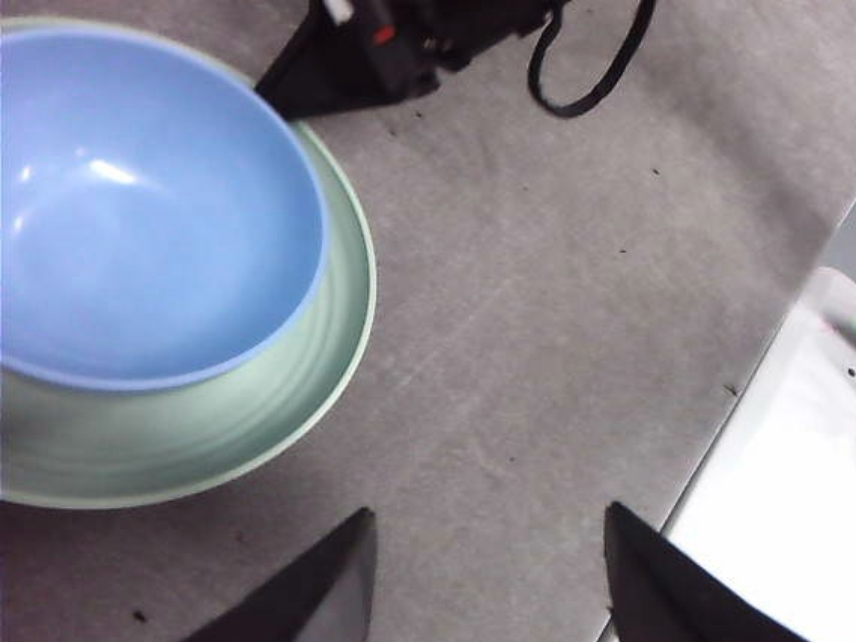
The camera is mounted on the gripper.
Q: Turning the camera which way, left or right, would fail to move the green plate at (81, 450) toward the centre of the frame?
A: right
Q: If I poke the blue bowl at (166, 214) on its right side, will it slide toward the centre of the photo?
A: no
